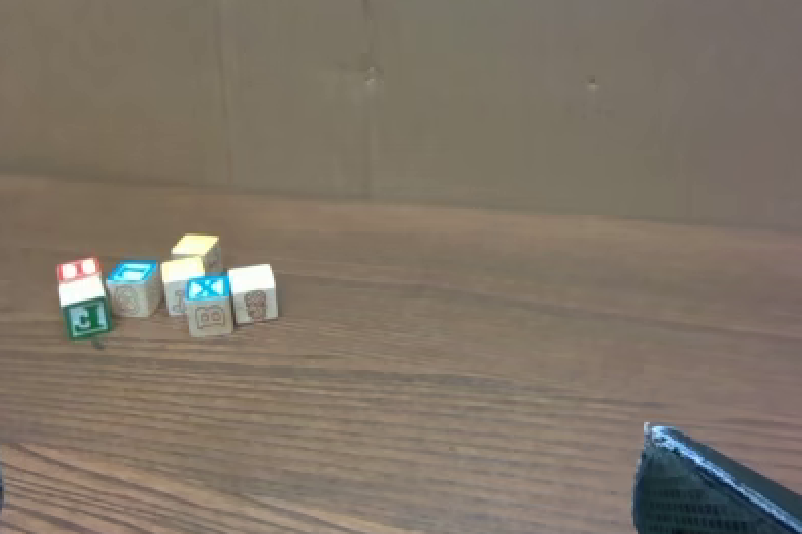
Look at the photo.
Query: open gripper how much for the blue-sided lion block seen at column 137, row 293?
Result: 3.9 centimetres
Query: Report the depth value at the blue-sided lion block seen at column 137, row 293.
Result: 47.3 centimetres
